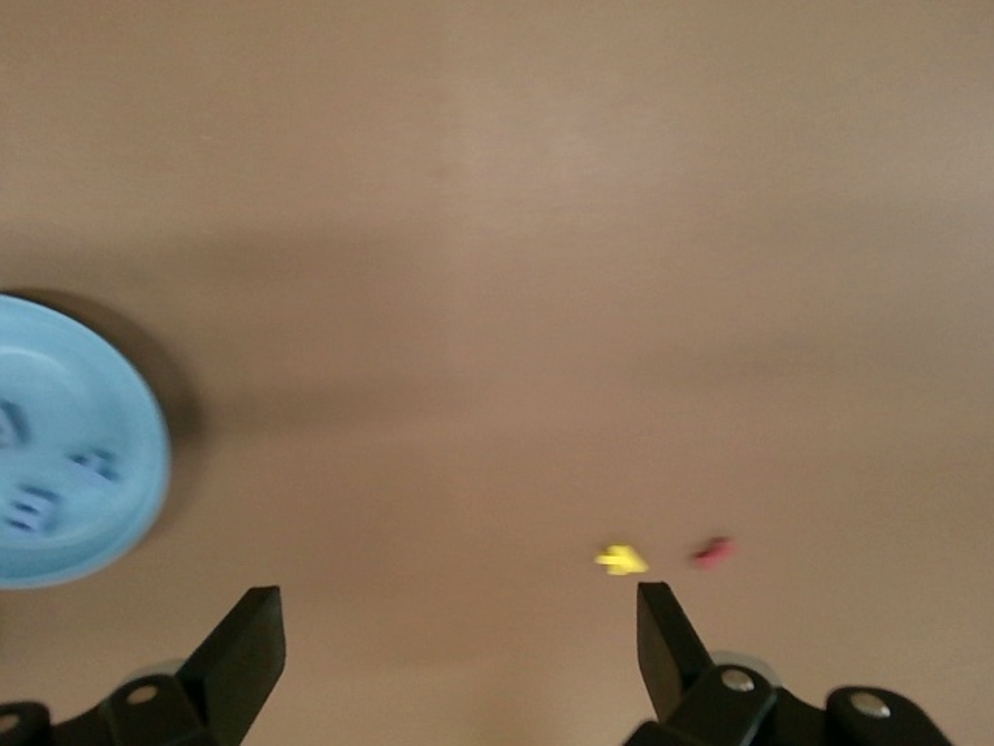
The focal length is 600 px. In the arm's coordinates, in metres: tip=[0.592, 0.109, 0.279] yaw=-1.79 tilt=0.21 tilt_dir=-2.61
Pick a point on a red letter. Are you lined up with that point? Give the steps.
Red letter: pixel (715, 552)
Spot straight below the gripper: (424, 356)
Offset right in the picture ≈ 0.244 m
Offset up in the picture ≈ -0.188 m
Picture right, in the arm's axes = (cos(yaw), sin(yaw)) = (cos(-1.79), sin(-1.79)) = (-0.217, -0.976)
Picture up, in the arm's axes = (-sin(yaw), cos(yaw)) = (0.976, -0.217)
Move = offset right * picture right + offset up * picture up = 0.244 * (-0.217, -0.976) + (-0.188) * (0.976, -0.217) = (-0.236, -0.197) m
New position = tip + move = (0.592, 0.109) + (-0.236, -0.197) = (0.356, -0.088) m
Length of the move = sqrt((-0.236)^2 + (-0.197)^2) = 0.307 m
Lined up (within 0.02 m)? 0.307 >= 0.02, so no
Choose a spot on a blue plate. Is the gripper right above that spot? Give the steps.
Blue plate: pixel (78, 373)
Spot straight below the gripper: (424, 356)
Offset right in the picture ≈ -0.228 m
Offset up in the picture ≈ 0.001 m
Picture right, in the arm's axes = (cos(yaw), sin(yaw)) = (cos(-1.79), sin(-1.79)) = (-0.217, -0.976)
Picture up, in the arm's axes = (-sin(yaw), cos(yaw)) = (0.976, -0.217)
Move = offset right * picture right + offset up * picture up = -0.228 * (-0.217, -0.976) + 0.001 * (0.976, -0.217) = (0.050, 0.222) m
New position = tip + move = (0.592, 0.109) + (0.050, 0.222) = (0.642, 0.331) m
Length of the move = sqrt(0.050^2 + 0.222^2) = 0.228 m
Lined up (within 0.02 m)? 0.228 >= 0.02, so no
